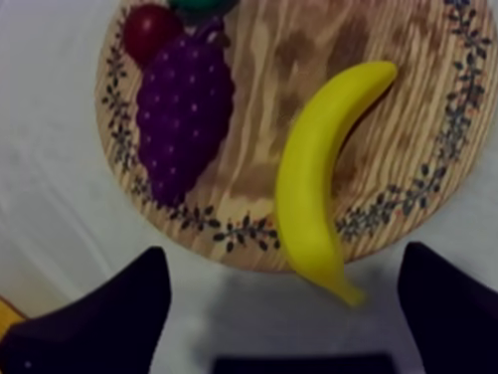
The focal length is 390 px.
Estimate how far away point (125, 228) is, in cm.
31.4
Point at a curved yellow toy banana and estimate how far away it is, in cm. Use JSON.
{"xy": [306, 184], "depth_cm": 23.8}
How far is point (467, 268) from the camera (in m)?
0.240
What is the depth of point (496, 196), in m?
0.238
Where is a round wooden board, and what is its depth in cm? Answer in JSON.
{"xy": [424, 119], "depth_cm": 25.0}
